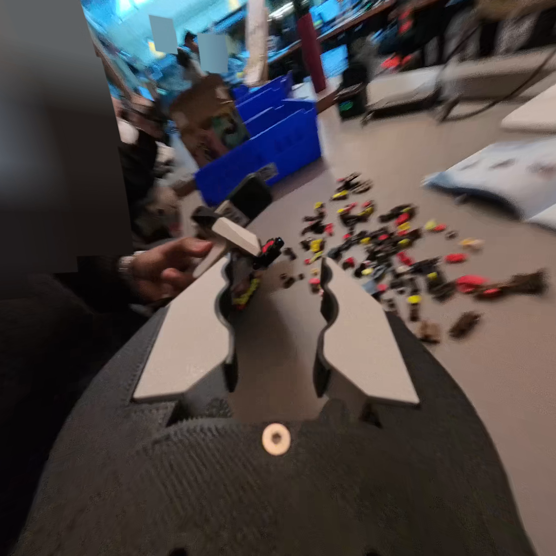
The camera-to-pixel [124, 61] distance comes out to 164.5 in.
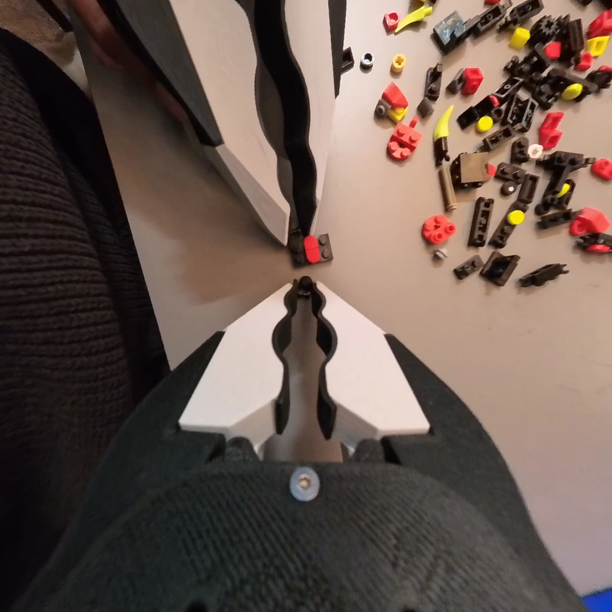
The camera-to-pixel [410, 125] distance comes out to 5.8 in.
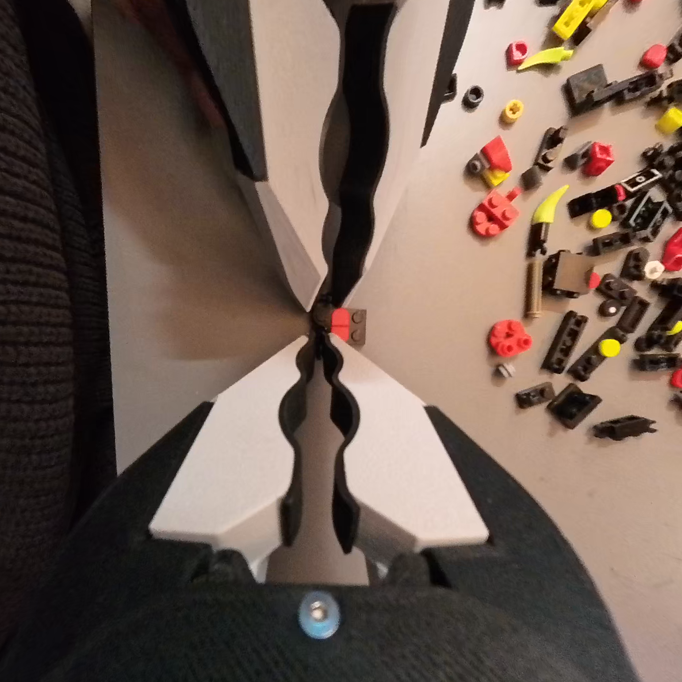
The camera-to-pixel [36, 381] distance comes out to 4.7 in.
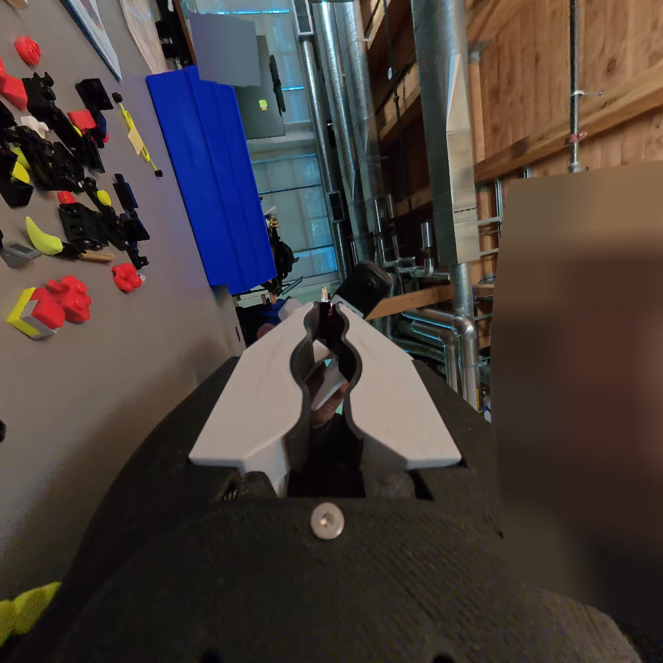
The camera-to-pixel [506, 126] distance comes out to 111.2 in.
